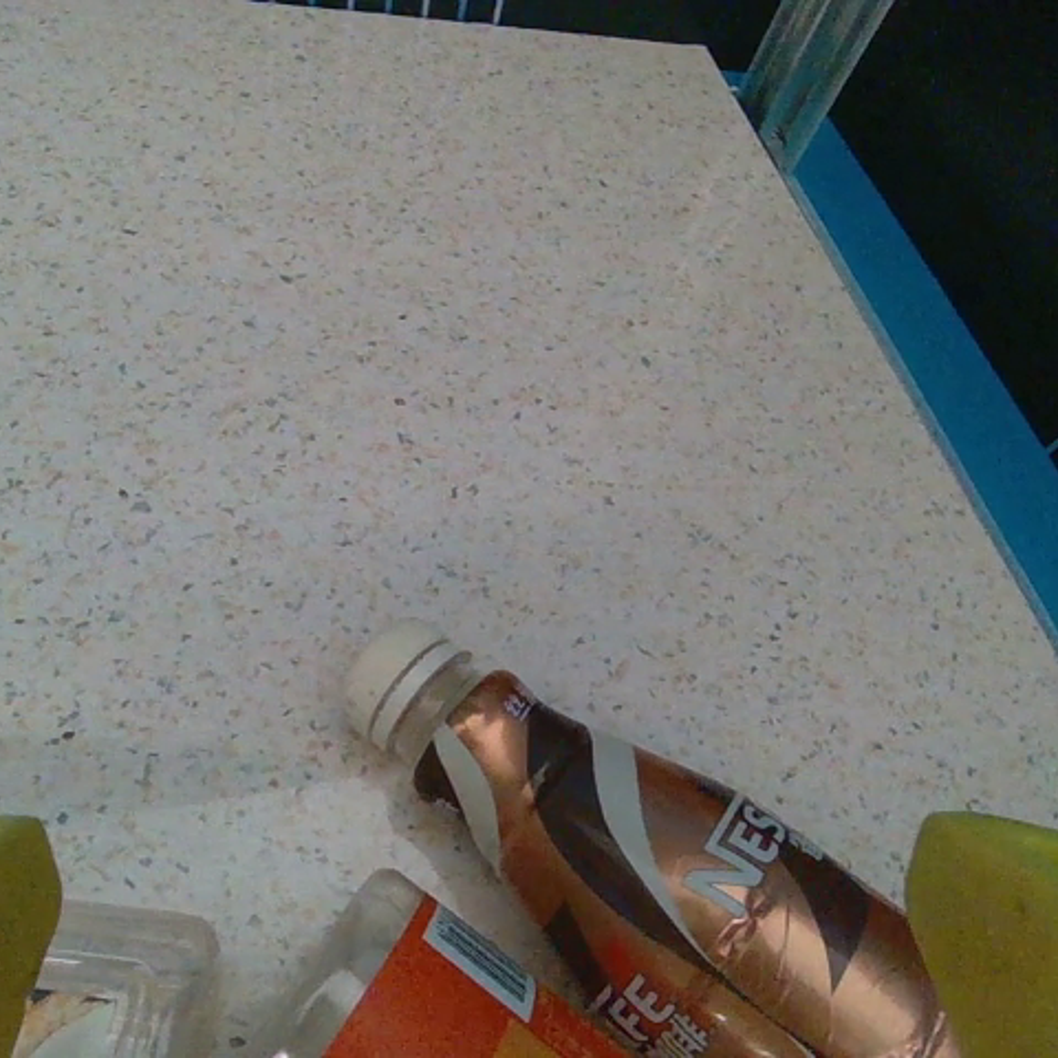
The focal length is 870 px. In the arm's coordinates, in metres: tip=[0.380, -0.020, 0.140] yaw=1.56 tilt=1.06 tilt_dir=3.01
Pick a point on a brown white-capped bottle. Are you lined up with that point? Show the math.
Brown white-capped bottle: pixel (662, 847)
Spot straight below the gripper: (392, 955)
Offset right in the picture: about 0.056 m
Offset up in the picture: about 0.023 m
Picture right, in the arm's axes = (cos(yaw), sin(yaw)) = (cos(1.56), sin(1.56)) = (0.011, 1.000)
Picture up, in the arm's axes = (-sin(yaw), cos(yaw)) = (-1.000, 0.011)
Move = offset right * picture right + offset up * picture up = 0.056 * (0.011, 1.000) + 0.023 * (-1.000, 0.011) = (-0.022, 0.056) m
Goal = tip + move = (0.380, -0.020) + (-0.022, 0.056) = (0.358, 0.036) m
Distance to move = sqrt((-0.022)^2 + 0.056^2) = 0.060 m
Lined up (within 0.02 m)? 0.060 >= 0.02, so no
